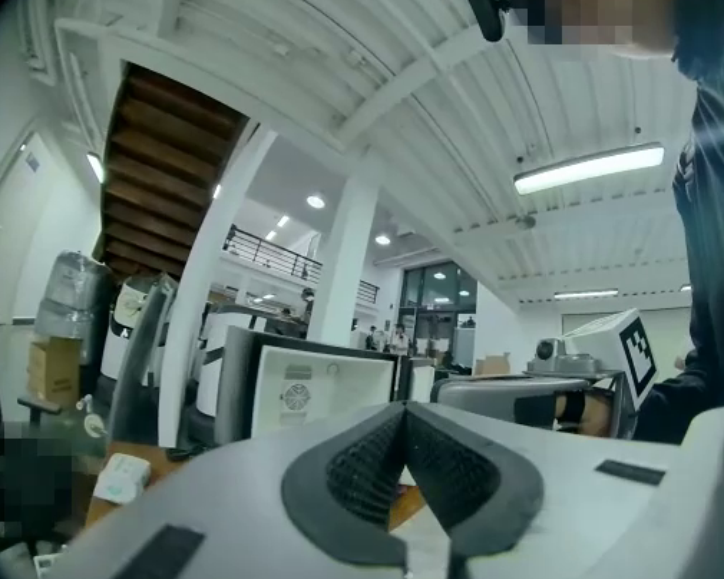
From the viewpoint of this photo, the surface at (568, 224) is 5.4 ft away.
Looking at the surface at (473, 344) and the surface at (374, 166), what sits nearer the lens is the surface at (374, 166).
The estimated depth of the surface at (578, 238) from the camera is 6.6 ft.
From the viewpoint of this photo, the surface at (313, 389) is 2.2 ft away.
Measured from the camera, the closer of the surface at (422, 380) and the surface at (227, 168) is the surface at (422, 380).
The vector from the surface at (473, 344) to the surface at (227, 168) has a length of 20.6 ft.
